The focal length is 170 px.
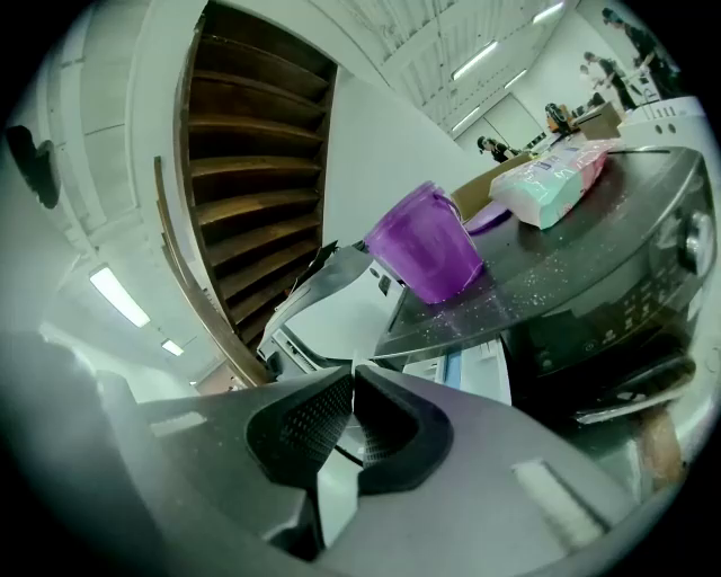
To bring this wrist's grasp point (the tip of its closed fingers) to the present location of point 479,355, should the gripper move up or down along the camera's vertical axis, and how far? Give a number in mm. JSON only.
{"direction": "down", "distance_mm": 38}

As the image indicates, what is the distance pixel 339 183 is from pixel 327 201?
23.1 centimetres

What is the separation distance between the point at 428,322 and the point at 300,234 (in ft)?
5.428

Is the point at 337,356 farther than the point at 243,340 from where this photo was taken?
No

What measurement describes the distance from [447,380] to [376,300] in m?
0.386

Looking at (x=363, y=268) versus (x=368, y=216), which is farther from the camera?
(x=368, y=216)

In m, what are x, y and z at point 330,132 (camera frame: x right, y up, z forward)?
(-0.260, 1.434, 1.289)

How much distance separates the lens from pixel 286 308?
58.4cm

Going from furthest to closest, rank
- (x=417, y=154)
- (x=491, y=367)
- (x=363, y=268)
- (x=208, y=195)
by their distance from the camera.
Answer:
(x=417, y=154), (x=208, y=195), (x=363, y=268), (x=491, y=367)

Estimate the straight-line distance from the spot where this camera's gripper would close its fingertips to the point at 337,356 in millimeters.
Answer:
481

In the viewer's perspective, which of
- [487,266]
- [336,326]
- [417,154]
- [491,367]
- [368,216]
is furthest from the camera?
[368,216]

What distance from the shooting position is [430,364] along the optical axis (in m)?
0.234

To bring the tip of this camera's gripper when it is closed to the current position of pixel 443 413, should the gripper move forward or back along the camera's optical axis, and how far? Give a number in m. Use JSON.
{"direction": "back", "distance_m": 0.059}

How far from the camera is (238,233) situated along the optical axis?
1099 mm

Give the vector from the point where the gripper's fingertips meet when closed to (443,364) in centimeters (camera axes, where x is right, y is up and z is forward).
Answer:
(12.9, -6.3, 10.9)

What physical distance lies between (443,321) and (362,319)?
0.329 metres

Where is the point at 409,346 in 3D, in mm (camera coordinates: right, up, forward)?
(76, -93, 238)

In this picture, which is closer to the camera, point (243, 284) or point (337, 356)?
point (337, 356)

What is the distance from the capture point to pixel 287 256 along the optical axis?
159.5 centimetres

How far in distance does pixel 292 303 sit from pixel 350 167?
4.750 ft

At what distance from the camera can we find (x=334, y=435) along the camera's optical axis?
7.7cm

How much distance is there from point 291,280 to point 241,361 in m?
0.927

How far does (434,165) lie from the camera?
1189 millimetres

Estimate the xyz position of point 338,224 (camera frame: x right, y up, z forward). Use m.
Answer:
(-0.207, 0.620, 1.732)

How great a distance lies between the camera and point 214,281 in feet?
3.075

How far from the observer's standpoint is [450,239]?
22.7 centimetres

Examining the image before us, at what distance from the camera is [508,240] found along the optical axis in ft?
0.785
